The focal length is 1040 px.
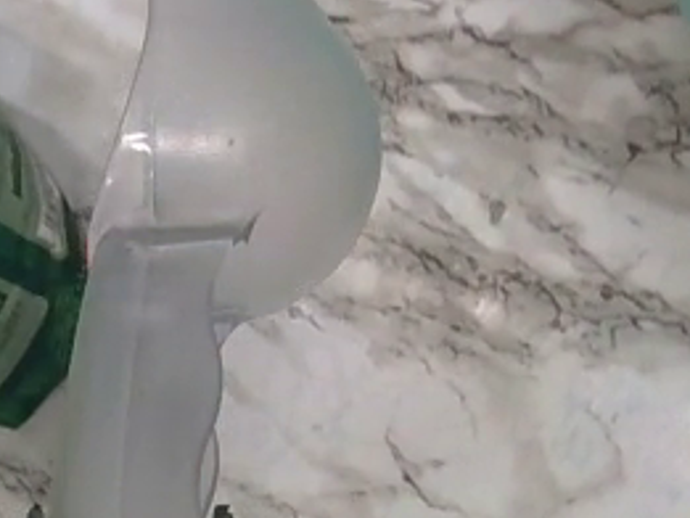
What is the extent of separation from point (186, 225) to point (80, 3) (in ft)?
0.831

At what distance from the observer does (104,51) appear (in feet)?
1.239

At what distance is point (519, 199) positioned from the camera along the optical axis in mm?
339

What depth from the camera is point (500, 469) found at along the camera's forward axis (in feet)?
1.060

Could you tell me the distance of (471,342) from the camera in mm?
333

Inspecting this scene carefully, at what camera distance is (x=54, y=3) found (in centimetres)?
38.6

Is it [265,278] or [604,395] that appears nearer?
[265,278]

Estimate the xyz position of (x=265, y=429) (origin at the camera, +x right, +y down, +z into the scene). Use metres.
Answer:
(-0.026, 0.056, 0.339)

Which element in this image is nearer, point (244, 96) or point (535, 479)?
point (244, 96)

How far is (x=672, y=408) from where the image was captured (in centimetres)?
31.8

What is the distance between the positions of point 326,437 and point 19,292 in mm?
108

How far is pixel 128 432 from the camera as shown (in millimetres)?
131

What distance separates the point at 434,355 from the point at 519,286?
1.29 inches

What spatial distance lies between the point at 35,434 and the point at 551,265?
0.596 ft

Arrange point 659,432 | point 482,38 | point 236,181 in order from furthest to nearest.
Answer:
point 482,38 → point 659,432 → point 236,181

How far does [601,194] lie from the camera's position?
335mm

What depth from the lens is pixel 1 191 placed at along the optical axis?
0.300 metres

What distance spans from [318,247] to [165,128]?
0.031 metres

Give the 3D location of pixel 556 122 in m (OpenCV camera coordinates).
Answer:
(0.063, -0.040, 0.342)

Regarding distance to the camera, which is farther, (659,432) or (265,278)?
(659,432)

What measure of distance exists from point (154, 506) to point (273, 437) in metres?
0.216

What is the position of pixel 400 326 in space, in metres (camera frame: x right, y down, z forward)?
(0.017, 0.022, 0.338)

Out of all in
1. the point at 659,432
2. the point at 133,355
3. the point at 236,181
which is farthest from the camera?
the point at 659,432
